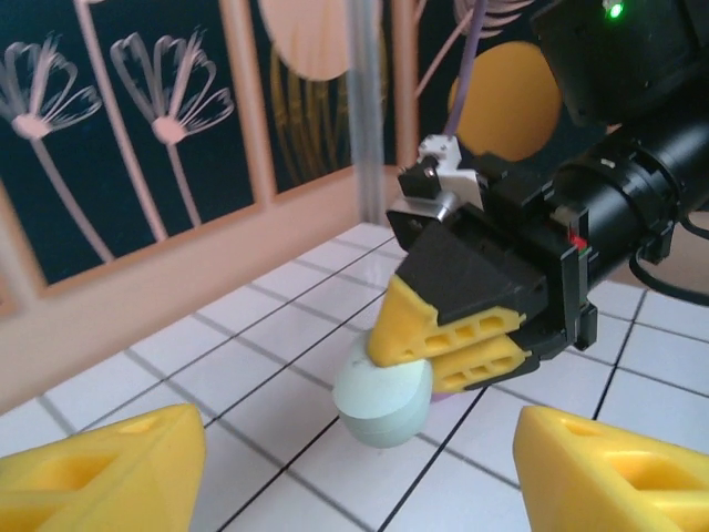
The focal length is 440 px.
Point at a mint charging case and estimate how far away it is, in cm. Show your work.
Pixel: (382, 394)
Edge pixels: (338, 375), (426, 416)
Apparent span = √((426 - 338)² + (416 - 375)²) = 97 px
Actual span ≈ 4.2 cm
Distance from the camera = focal length · actual span / apparent span = 440 · 4.2 / 97 = 19.1 cm
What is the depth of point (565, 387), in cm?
44.5
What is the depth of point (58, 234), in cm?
47.9
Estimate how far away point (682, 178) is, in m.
0.196
